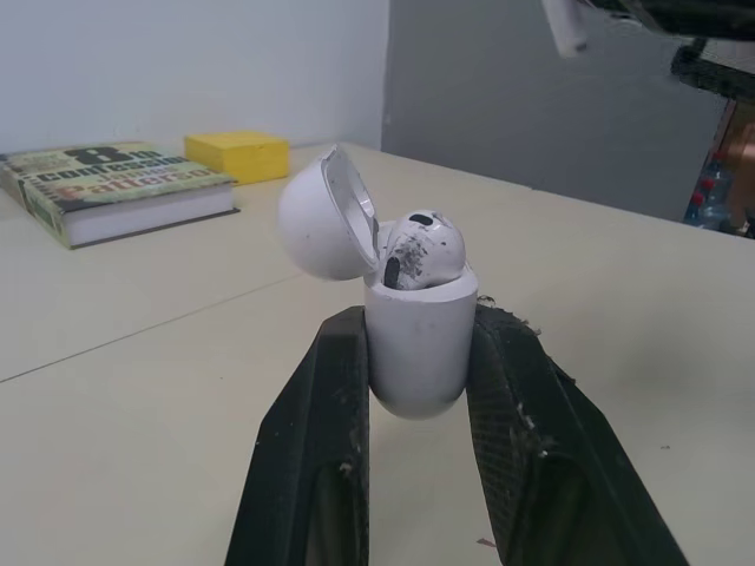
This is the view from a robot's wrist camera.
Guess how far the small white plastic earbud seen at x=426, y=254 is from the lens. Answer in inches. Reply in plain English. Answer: The small white plastic earbud seen at x=426, y=254 has a depth from the camera of 3.0 inches.
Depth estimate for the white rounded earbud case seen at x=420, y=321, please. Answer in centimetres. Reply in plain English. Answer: The white rounded earbud case seen at x=420, y=321 appears at a camera distance of 7.5 centimetres.
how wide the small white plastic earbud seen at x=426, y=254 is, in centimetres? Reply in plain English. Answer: The small white plastic earbud seen at x=426, y=254 is approximately 1.3 centimetres in width.
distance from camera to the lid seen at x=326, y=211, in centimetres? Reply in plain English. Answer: The lid seen at x=326, y=211 appears at a camera distance of 7.1 centimetres.
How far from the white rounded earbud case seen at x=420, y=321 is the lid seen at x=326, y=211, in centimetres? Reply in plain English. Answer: Measured in 3D, the distance from the lid seen at x=326, y=211 to the white rounded earbud case seen at x=420, y=321 is 2.3 centimetres.
